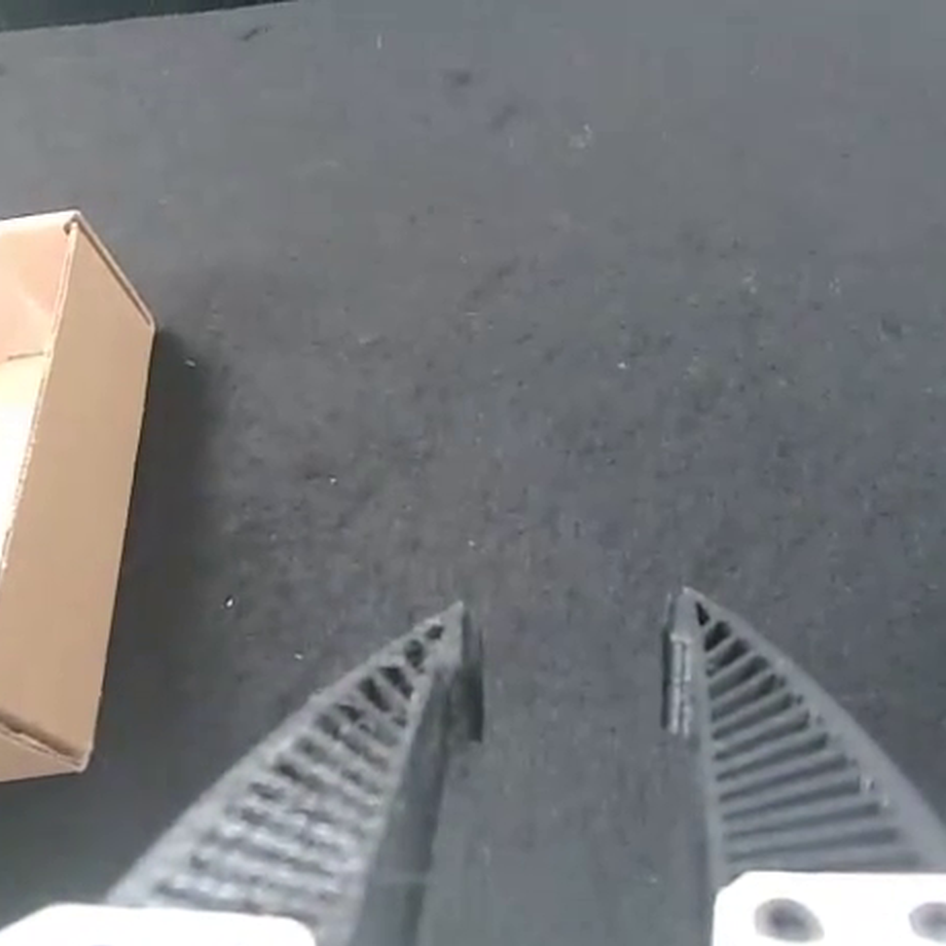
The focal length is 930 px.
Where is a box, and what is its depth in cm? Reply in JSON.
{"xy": [48, 474], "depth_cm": 23.4}
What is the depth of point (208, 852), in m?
0.087
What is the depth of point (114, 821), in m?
0.227
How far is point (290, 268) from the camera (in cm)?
31.2
